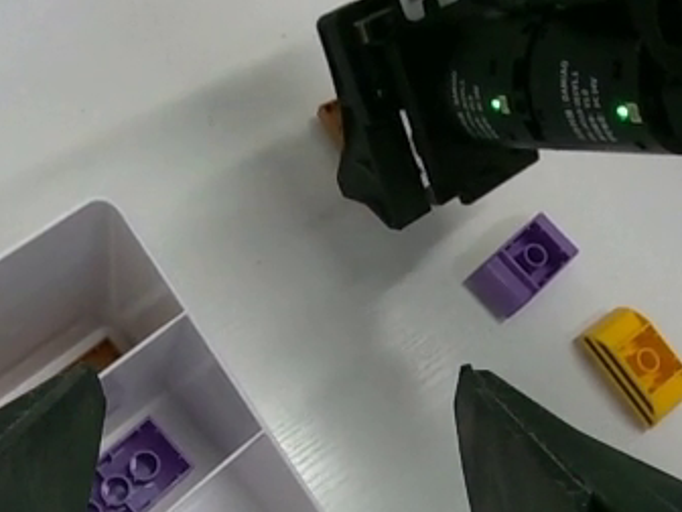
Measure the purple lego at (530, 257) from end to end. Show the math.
Real size: about 6.0 cm
Edge pixels: (483, 305), (558, 230)
Apparent size = sqrt((558 - 483)^2 + (305 - 230)^2) = 106 px
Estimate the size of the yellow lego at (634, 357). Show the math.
Real size: about 5.9 cm
Edge pixels: (604, 320), (673, 407)
Apparent size = sqrt((673 - 604)^2 + (407 - 320)^2) = 111 px
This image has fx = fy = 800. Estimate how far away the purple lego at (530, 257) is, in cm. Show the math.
Depth = focal length * real size / apparent size = 800 * 6.0 / 106 = 45.3 cm
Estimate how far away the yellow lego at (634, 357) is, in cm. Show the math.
Depth = focal length * real size / apparent size = 800 * 5.9 / 111 = 42.5 cm
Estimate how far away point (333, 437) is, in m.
0.400
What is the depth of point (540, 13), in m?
0.282
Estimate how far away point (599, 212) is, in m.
0.486
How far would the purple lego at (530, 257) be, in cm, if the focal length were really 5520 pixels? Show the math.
Depth = focal length * real size / apparent size = 5520 * 6.0 / 106 = 312.5 cm
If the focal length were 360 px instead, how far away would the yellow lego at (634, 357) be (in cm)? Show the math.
Depth = focal length * real size / apparent size = 360 * 5.9 / 111 = 19.1 cm
